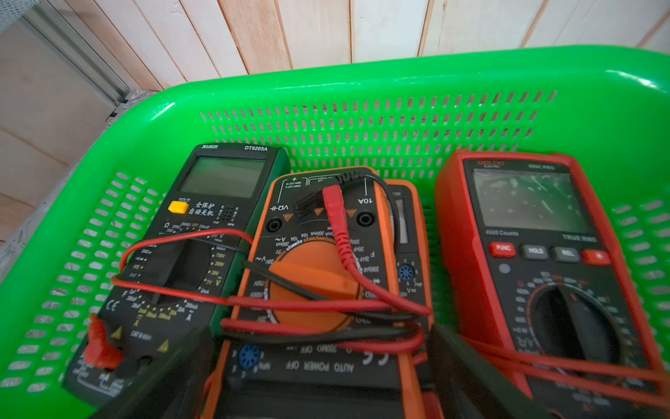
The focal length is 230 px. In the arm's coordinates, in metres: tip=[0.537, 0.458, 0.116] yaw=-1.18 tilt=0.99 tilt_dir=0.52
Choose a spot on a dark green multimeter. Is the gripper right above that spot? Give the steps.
Dark green multimeter: at (190, 260)
Going straight down, the gripper lands at: (323, 340)
Gap right in the image ≈ -0.084 m
Gap up in the image ≈ 0.040 m
Image right, in the arm's axes = (cos(yaw), sin(yaw)) = (cos(-1.18), sin(-1.18)) = (0.381, -0.925)
Image up, in the arm's axes = (-sin(yaw), cos(yaw)) = (0.925, 0.381)
Move = gap right · image right + gap up · image up = -0.084 · (0.381, -0.925) + 0.040 · (0.925, 0.381) = (0.005, 0.093) m
New position = tip + move = (0.537, 0.458) + (0.005, 0.093) = (0.542, 0.551) m
Distance to move = √(0.005² + 0.093²) = 0.093 m
Lined up (within 0.02 m)? 0.093 ≥ 0.02, so no
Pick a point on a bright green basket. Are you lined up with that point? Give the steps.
Bright green basket: at (363, 72)
Going straight down, the gripper lands at: (323, 340)
Gap right in the image ≈ 0.028 m
Gap up in the image ≈ 0.143 m
Image right, in the arm's axes = (cos(yaw), sin(yaw)) = (cos(-1.18), sin(-1.18)) = (0.381, -0.925)
Image up, in the arm's axes = (-sin(yaw), cos(yaw)) = (0.925, 0.381)
Move = gap right · image right + gap up · image up = 0.028 · (0.381, -0.925) + 0.143 · (0.925, 0.381) = (0.143, 0.029) m
New position = tip + move = (0.537, 0.458) + (0.143, 0.029) = (0.680, 0.487) m
Distance to move = √(0.143² + 0.029²) = 0.146 m
Lined up (within 0.02 m)? 0.146 ≥ 0.02, so no
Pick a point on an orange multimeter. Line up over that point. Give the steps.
Orange multimeter: at (319, 275)
Going straight down, the gripper lands at: (323, 340)
Gap right in the image ≈ -0.001 m
Gap up in the image ≈ 0.023 m
Image right, in the arm's axes = (cos(yaw), sin(yaw)) = (cos(-1.18), sin(-1.18)) = (0.381, -0.925)
Image up, in the arm's axes = (-sin(yaw), cos(yaw)) = (0.925, 0.381)
Move = gap right · image right + gap up · image up = -0.001 · (0.381, -0.925) + 0.023 · (0.925, 0.381) = (0.021, 0.010) m
New position = tip + move = (0.537, 0.458) + (0.021, 0.010) = (0.558, 0.468) m
Distance to move = √(0.021² + 0.010²) = 0.023 m
Lined up to begin with (within 0.02 m)? 0.023 ≥ 0.02, so no
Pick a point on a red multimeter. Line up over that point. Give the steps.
Red multimeter: at (536, 253)
Going straight down, the gripper lands at: (323, 340)
Gap right in the image ≈ 0.106 m
Gap up in the image ≈ 0.037 m
Image right, in the arm's axes = (cos(yaw), sin(yaw)) = (cos(-1.18), sin(-1.18)) = (0.381, -0.925)
Image up, in the arm's axes = (-sin(yaw), cos(yaw)) = (0.925, 0.381)
Move = gap right · image right + gap up · image up = 0.106 · (0.381, -0.925) + 0.037 · (0.925, 0.381) = (0.075, -0.084) m
New position = tip + move = (0.537, 0.458) + (0.075, -0.084) = (0.612, 0.374) m
Distance to move = √(0.075² + (-0.084)²) = 0.113 m
Lined up to begin with (within 0.02 m)? 0.113 ≥ 0.02, so no
